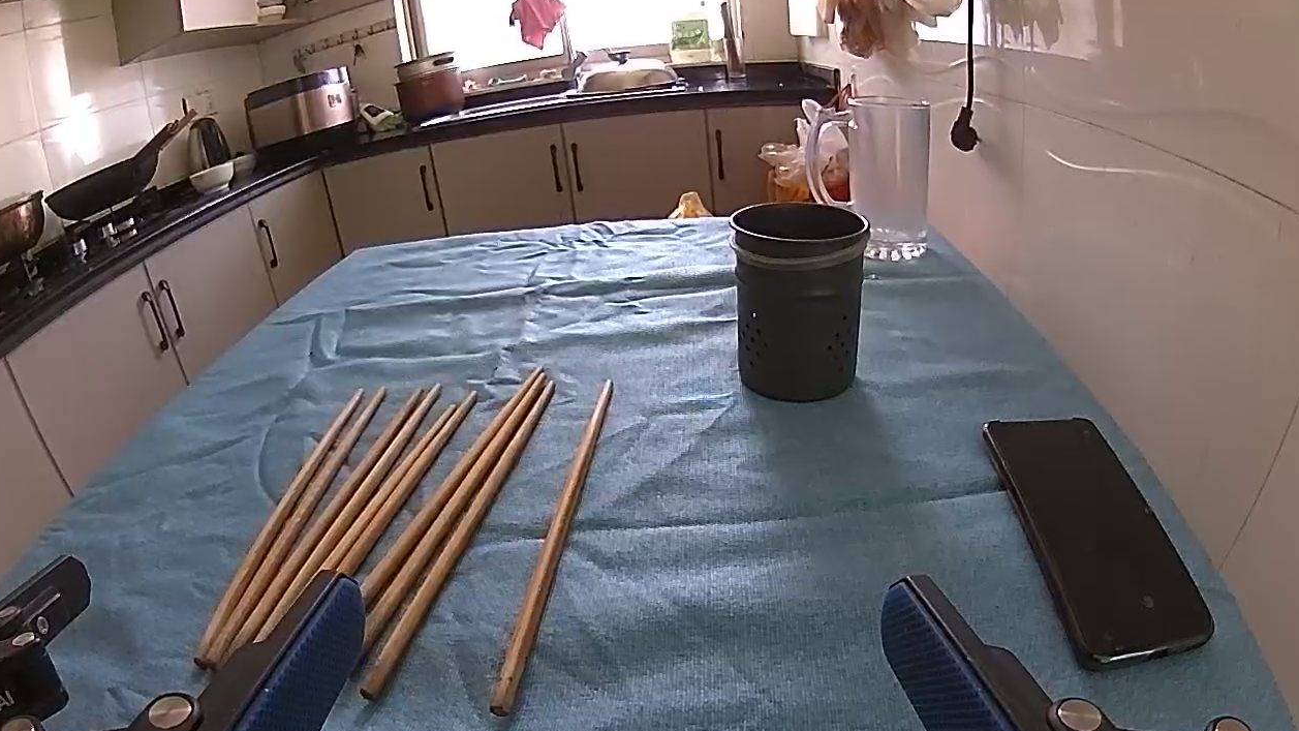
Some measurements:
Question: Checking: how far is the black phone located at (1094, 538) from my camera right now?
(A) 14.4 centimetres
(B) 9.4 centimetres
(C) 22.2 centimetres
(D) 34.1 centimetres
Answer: C

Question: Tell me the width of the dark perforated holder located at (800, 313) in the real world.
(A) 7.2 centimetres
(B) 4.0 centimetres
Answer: A

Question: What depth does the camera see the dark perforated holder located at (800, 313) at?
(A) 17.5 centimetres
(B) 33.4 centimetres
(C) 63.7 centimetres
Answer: B

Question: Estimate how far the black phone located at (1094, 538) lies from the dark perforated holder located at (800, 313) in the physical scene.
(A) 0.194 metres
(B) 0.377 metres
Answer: A

